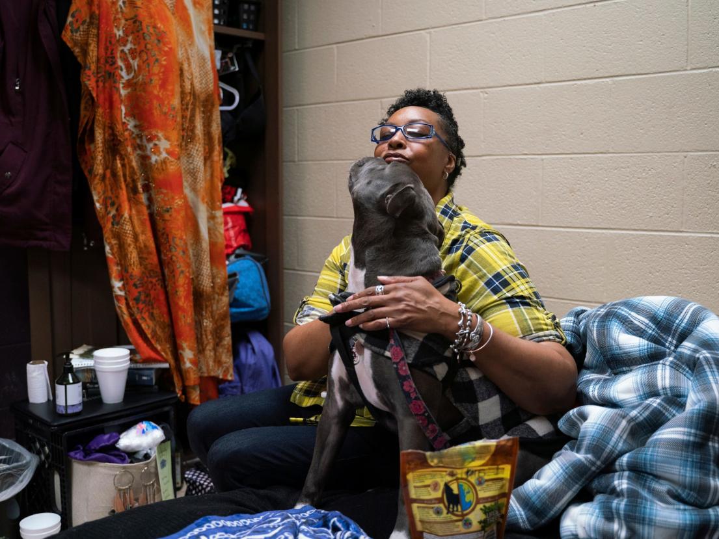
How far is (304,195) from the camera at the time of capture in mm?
3232

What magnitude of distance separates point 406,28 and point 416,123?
1220mm

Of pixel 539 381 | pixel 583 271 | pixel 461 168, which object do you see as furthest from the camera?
pixel 583 271

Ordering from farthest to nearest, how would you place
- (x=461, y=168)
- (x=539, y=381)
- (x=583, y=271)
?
(x=583, y=271) > (x=461, y=168) > (x=539, y=381)

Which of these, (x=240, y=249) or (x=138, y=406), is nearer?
(x=138, y=406)

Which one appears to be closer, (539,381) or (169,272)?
(539,381)

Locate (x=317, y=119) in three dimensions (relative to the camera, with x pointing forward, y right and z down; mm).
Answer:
(3147, -185, -667)

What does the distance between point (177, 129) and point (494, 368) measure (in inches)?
68.1

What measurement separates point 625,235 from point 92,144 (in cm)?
188

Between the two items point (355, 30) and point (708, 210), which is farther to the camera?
point (355, 30)

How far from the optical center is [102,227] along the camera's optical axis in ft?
8.50

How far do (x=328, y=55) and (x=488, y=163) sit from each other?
3.16 feet

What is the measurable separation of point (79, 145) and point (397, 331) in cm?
174

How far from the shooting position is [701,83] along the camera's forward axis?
207cm

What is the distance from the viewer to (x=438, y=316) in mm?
1352

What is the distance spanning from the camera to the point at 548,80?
2.38 m

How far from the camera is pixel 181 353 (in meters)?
2.69

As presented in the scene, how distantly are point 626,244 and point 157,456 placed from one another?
1.72 m

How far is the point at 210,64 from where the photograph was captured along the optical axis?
279cm

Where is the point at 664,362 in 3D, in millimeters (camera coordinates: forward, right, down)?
(1448, 632, 193)

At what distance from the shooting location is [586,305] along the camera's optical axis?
7.72 ft

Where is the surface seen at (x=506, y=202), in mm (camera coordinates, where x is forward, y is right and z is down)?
(2520, 528, -241)

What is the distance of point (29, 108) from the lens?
2.50m
